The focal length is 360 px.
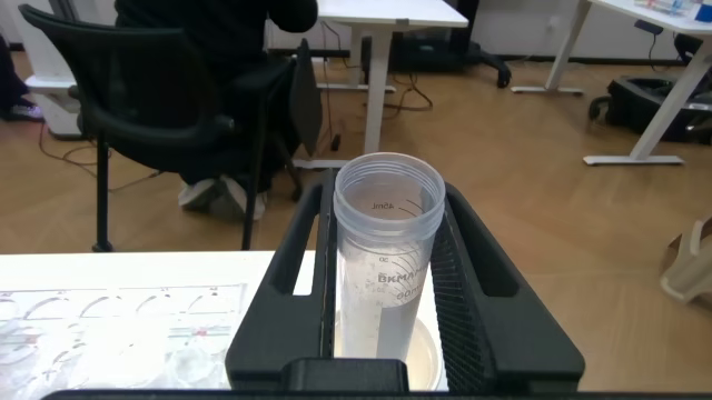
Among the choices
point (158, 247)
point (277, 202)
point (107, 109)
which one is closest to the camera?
point (107, 109)

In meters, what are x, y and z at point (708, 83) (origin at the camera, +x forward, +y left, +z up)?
(2.154, -2.135, 0.723)

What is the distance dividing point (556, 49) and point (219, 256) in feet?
11.98

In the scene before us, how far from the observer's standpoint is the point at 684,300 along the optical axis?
4.097ft

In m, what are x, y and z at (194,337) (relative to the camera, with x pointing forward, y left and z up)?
(0.247, 0.110, -0.092)

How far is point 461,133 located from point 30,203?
6.884 feet

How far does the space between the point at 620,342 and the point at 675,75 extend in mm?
2985

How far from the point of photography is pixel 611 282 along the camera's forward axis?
4.288 feet

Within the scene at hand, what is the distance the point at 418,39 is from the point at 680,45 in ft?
5.35

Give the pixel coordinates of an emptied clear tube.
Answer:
(385, 261)

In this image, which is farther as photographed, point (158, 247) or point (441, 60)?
point (441, 60)

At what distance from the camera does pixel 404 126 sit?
7.055ft

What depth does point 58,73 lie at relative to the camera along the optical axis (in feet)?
5.50

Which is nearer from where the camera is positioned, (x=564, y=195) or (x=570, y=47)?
(x=564, y=195)

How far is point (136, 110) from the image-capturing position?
3.112ft

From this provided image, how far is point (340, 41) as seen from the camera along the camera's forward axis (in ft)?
9.93

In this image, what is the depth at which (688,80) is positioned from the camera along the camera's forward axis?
163.8 centimetres

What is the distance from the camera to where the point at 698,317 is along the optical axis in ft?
3.98
